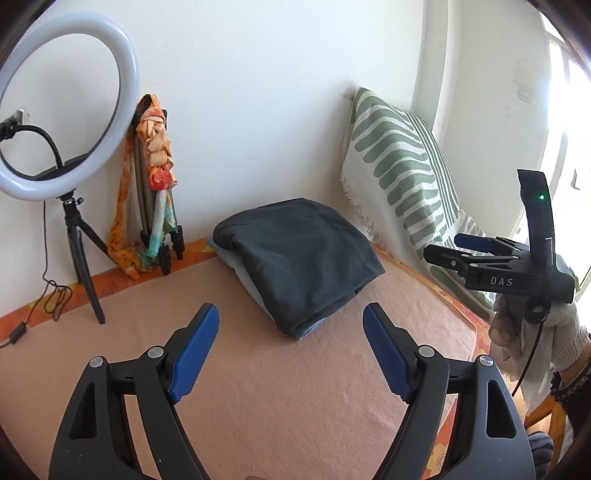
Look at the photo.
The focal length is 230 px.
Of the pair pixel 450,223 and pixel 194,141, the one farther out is pixel 450,223.
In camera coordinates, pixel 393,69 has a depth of 24.3 inches.
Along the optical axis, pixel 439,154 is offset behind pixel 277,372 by 21.0 inches.
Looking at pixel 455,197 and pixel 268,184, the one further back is pixel 455,197.
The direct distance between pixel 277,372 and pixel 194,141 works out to 16.7 inches.
